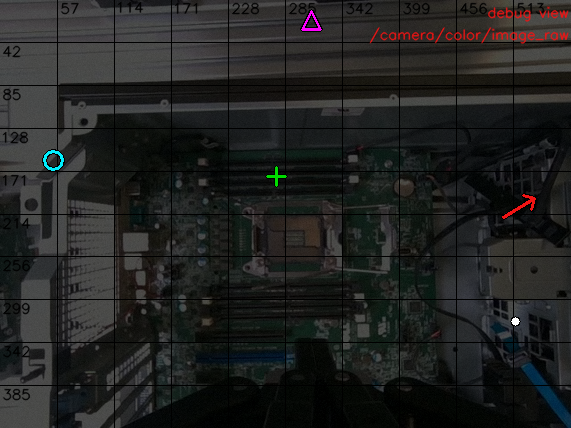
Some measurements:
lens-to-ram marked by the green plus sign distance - 36 cm
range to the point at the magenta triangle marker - 39 cm
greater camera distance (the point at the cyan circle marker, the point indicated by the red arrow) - the point indicated by the red arrow
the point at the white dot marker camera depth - 33 cm
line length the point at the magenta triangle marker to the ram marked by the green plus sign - 18 cm
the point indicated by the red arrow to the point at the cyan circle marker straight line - 37 cm
